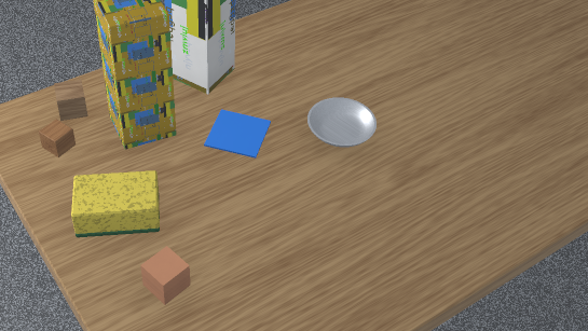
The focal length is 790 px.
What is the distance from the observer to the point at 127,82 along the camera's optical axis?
93.6 centimetres

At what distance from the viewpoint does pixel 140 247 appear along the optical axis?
0.911m

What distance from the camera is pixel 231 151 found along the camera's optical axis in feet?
3.346

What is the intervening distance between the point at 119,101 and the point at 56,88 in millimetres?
129

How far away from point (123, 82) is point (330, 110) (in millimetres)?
288

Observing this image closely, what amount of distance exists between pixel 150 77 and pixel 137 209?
0.164 meters

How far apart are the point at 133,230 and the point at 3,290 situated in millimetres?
765

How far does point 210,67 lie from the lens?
106.5 centimetres

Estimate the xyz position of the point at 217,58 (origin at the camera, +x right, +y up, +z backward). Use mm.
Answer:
(-104, 145, -1071)

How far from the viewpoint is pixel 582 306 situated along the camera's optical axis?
1.620 m

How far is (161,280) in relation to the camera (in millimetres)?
838

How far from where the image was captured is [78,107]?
1.033 meters

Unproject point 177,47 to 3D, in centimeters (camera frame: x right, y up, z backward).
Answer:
(-15.7, 15.8, -106.3)

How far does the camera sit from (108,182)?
92.0cm

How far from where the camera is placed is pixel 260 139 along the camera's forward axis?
103.6 cm

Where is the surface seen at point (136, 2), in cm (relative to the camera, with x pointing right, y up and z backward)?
(-18.1, 18.7, -90.3)
